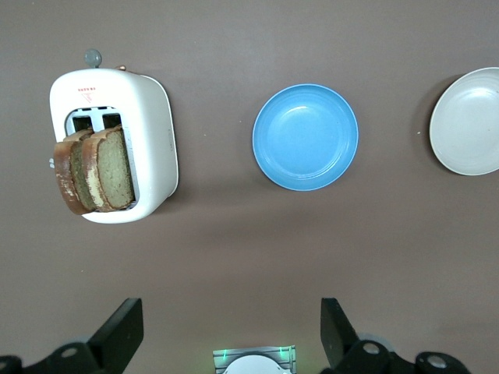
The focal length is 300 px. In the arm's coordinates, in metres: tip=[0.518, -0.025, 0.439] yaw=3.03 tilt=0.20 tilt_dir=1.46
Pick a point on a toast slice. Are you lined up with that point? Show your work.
Toast slice: at (104, 159)
Going straight down, the gripper lands at: (246, 157)
Gap right in the picture ≈ -0.180 m
Gap up in the picture ≈ 0.037 m
Picture right, in the arm's axes = (cos(yaw), sin(yaw)) = (cos(3.03), sin(3.03)) = (-0.994, 0.111)
Picture up, in the arm's axes = (-sin(yaw), cos(yaw)) = (-0.111, -0.994)
Move = gap right × picture right + gap up × picture up = -0.180 × (-0.994, 0.111) + 0.037 × (-0.111, -0.994) = (0.175, -0.057) m
Target = tip + move = (0.518, -0.025) + (0.175, -0.057) = (0.693, -0.082) m
Distance to move = √(0.175² + (-0.057)²) = 0.184 m
Lined up (within 0.02 m)? 0.184 ≥ 0.02, so no
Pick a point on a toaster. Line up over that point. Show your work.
Toaster: at (99, 99)
Going straight down, the gripper lands at: (246, 157)
Gap right in the picture ≈ -0.195 m
Gap up in the picture ≈ 0.113 m
Picture right, in the arm's axes = (cos(yaw), sin(yaw)) = (cos(3.03), sin(3.03)) = (-0.994, 0.111)
Picture up, in the arm's axes = (-sin(yaw), cos(yaw)) = (-0.111, -0.994)
Move = gap right × picture right + gap up × picture up = -0.195 × (-0.994, 0.111) + 0.113 × (-0.111, -0.994) = (0.181, -0.134) m
Target = tip + move = (0.518, -0.025) + (0.181, -0.134) = (0.699, -0.159) m
Distance to move = √(0.181² + (-0.134)²) = 0.225 m
Lined up to begin with (within 0.02 m)? 0.225 ≥ 0.02, so no
